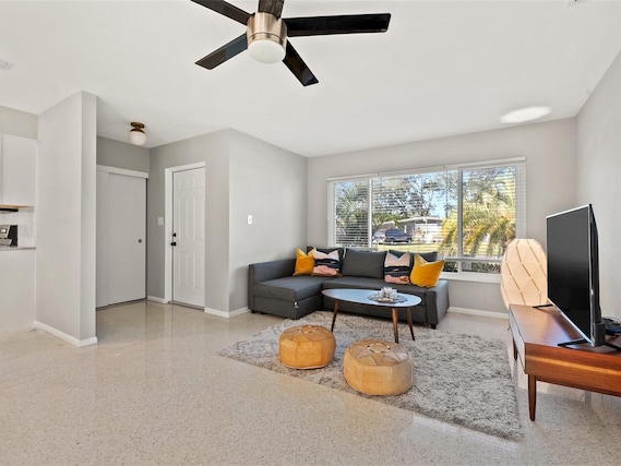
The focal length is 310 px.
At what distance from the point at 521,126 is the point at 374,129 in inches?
72.7

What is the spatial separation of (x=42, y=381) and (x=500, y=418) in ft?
10.5

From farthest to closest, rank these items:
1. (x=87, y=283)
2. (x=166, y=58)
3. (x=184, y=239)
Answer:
(x=184, y=239) > (x=87, y=283) > (x=166, y=58)

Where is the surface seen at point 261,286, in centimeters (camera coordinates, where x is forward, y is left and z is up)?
(419, 65, -71)

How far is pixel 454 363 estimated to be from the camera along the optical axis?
103 inches

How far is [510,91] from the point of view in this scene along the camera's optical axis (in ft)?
9.89

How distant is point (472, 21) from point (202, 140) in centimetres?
354

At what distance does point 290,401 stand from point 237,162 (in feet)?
10.3

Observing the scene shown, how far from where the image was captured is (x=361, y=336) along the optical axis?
3.31m

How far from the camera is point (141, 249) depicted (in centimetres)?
508

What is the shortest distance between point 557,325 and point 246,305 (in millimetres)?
3481

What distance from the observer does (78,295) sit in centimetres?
310

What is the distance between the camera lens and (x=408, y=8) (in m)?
1.93

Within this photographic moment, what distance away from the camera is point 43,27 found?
2.17m

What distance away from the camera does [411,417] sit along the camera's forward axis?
1905 millimetres

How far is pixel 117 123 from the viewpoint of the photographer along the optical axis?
3.98 meters

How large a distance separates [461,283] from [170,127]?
4.42 meters

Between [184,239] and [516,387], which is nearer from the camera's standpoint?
[516,387]

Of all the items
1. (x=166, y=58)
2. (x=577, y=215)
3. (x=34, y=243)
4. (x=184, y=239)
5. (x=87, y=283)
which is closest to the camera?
(x=577, y=215)

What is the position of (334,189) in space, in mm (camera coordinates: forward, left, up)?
(5551, -430, 772)

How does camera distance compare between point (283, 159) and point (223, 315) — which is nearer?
point (223, 315)

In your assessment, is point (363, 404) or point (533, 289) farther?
point (533, 289)

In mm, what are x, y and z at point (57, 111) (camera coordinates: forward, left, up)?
(3404, 2691, 1290)
